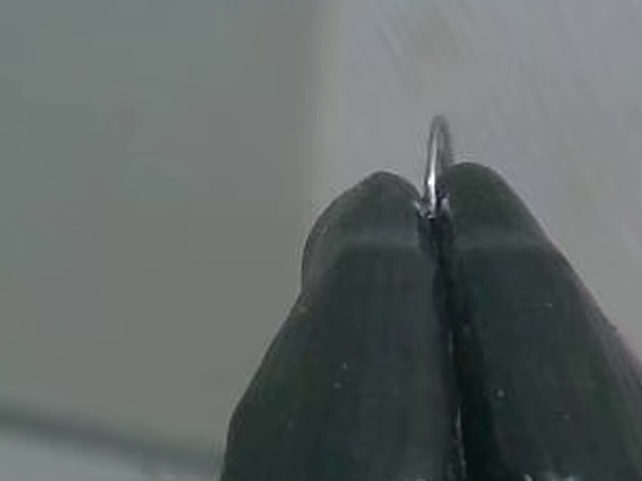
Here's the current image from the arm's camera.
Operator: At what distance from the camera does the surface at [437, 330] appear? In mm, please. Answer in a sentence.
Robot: The depth at the surface at [437, 330] is 70 millimetres.
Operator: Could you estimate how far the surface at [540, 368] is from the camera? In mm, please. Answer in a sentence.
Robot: The distance from the camera to the surface at [540, 368] is 64 millimetres.
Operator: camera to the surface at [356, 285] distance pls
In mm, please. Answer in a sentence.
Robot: In this image, the depth of the surface at [356, 285] is roughly 72 millimetres.
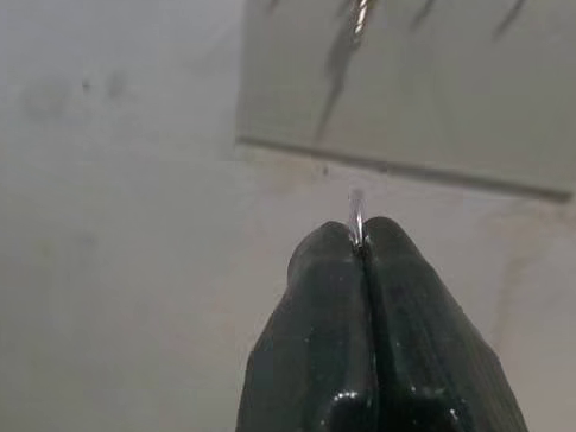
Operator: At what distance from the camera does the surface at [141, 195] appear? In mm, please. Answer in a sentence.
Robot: The depth at the surface at [141, 195] is 509 millimetres.
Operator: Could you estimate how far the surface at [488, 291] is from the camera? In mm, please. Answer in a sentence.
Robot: The distance from the camera to the surface at [488, 291] is 389 millimetres.
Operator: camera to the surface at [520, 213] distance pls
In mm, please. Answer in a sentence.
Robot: In this image, the depth of the surface at [520, 213] is roughly 362 millimetres.
